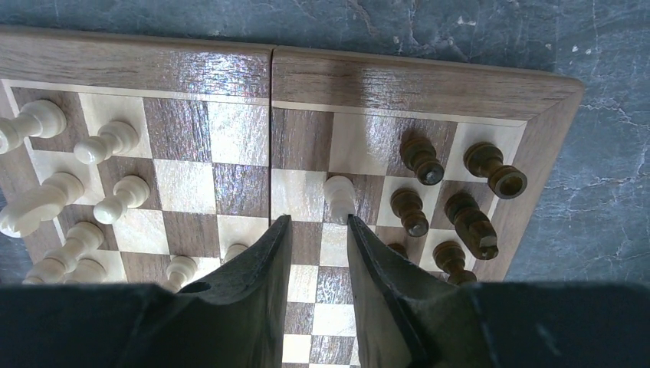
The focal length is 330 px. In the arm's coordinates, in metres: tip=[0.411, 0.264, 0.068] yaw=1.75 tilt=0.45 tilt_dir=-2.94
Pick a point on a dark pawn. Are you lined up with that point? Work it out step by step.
Dark pawn: pixel (416, 149)
Spot straight below the gripper: (319, 197)
Offset right in the image ≈ 0.045 m
Offset up in the image ≈ 0.029 m
Image right, in the arm's axes = (cos(yaw), sin(yaw)) = (cos(1.75), sin(1.75)) = (-0.178, 0.984)
Image up, in the arm's axes = (-sin(yaw), cos(yaw)) = (-0.984, -0.178)
Move = offset right * image right + offset up * image up = 0.045 * (-0.178, 0.984) + 0.029 * (-0.984, -0.178) = (-0.037, 0.039) m
Target = tip + move = (0.411, 0.264) + (-0.037, 0.039) = (0.374, 0.303) m
Distance to move = sqrt((-0.037)^2 + 0.039^2) = 0.054 m
Lined up (within 0.02 m)? 0.054 >= 0.02, so no
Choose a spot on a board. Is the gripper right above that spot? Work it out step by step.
Board: pixel (258, 123)
Spot straight below the gripper: (319, 197)
Offset right in the image ≈ -0.028 m
Offset up in the image ≈ 0.040 m
Image right, in the arm's axes = (cos(yaw), sin(yaw)) = (cos(1.75), sin(1.75)) = (-0.178, 0.984)
Image up, in the arm's axes = (-sin(yaw), cos(yaw)) = (-0.984, -0.178)
Move = offset right * image right + offset up * image up = -0.028 * (-0.178, 0.984) + 0.040 * (-0.984, -0.178) = (-0.034, -0.035) m
Target = tip + move = (0.411, 0.264) + (-0.034, -0.035) = (0.377, 0.229) m
Distance to move = sqrt((-0.034)^2 + (-0.035)^2) = 0.049 m
Lined up (within 0.02 m)? 0.049 >= 0.02, so no
